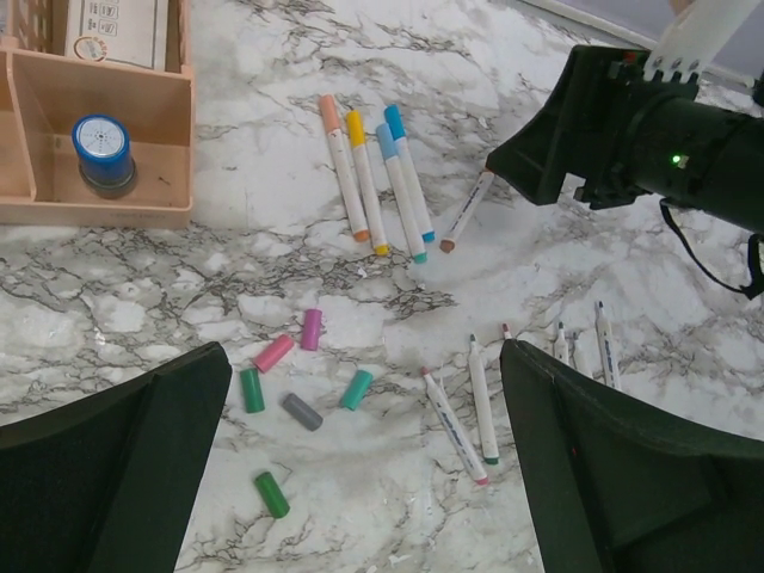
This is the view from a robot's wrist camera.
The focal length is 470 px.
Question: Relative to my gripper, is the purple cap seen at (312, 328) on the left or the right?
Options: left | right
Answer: left

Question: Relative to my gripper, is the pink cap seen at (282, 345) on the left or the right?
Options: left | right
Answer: left

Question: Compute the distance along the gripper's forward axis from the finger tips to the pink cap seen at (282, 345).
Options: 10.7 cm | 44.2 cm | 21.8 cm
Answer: 10.7 cm

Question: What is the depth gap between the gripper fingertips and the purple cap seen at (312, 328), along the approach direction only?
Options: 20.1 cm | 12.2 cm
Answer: 12.2 cm

